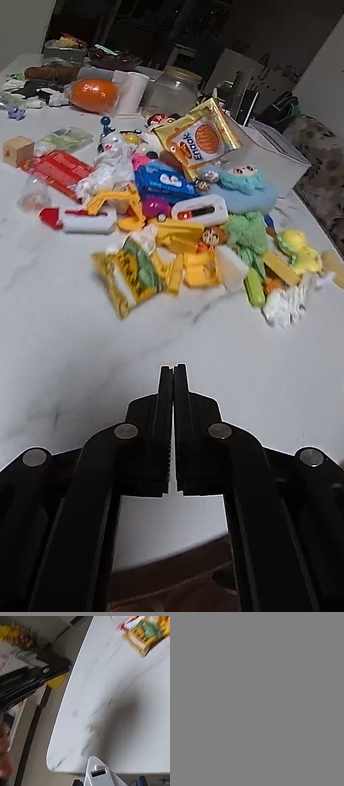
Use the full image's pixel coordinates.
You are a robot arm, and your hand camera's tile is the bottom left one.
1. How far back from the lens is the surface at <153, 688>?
about 0.31 metres
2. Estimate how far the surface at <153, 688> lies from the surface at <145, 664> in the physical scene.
about 0.07 metres
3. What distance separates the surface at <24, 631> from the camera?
about 2.90 metres
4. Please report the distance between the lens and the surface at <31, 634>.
about 3.00 metres
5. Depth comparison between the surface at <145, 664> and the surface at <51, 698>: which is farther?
the surface at <51, 698>
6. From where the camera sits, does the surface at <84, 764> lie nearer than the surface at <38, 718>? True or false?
true
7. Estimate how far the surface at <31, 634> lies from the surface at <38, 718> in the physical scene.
about 1.35 metres
